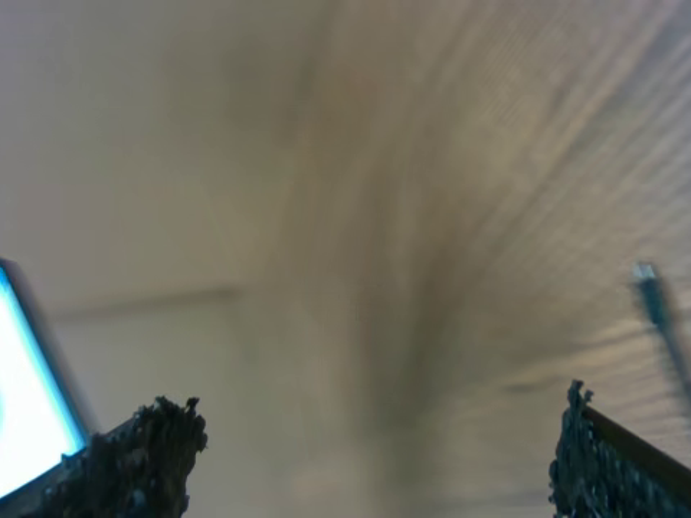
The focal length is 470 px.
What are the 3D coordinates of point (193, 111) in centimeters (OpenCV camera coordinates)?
(-16.8, -16.5, 53.3)

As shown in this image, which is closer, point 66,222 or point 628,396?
point 628,396

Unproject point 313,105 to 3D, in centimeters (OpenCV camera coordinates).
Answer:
(-3.6, -17.4, 53.4)

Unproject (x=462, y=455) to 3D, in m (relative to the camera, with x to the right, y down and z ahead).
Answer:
(0.096, 0.160, 0.372)

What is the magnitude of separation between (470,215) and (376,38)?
0.187m

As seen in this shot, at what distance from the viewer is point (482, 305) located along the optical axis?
325 mm

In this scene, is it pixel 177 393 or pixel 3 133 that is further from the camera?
pixel 177 393

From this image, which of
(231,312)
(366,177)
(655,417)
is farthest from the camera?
(231,312)

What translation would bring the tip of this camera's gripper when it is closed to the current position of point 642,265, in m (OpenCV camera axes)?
(0.137, -0.031, 0.121)

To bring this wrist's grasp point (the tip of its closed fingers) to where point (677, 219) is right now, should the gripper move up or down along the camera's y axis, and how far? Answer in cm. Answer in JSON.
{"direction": "up", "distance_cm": 5.2}

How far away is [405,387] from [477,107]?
0.861ft

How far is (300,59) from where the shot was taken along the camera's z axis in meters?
0.507

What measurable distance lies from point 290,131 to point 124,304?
0.522 meters

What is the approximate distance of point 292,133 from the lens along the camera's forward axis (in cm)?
60.4

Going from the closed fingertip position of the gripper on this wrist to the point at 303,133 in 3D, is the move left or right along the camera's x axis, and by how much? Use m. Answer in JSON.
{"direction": "left", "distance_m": 0.058}

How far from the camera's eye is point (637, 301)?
221mm

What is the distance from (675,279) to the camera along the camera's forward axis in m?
0.203

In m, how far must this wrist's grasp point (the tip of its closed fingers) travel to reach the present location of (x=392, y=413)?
0.396

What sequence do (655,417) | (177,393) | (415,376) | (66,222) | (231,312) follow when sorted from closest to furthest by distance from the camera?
(655,417) < (415,376) < (66,222) < (177,393) < (231,312)

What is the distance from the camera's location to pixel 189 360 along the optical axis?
0.949 m

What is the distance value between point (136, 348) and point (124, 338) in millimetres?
30

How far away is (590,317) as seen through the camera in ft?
0.808

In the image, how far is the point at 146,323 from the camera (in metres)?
0.961

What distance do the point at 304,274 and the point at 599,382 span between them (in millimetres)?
443

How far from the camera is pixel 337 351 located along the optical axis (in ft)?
1.888

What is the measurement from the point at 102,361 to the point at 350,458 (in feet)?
1.832

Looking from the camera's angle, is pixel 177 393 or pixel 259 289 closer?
pixel 259 289
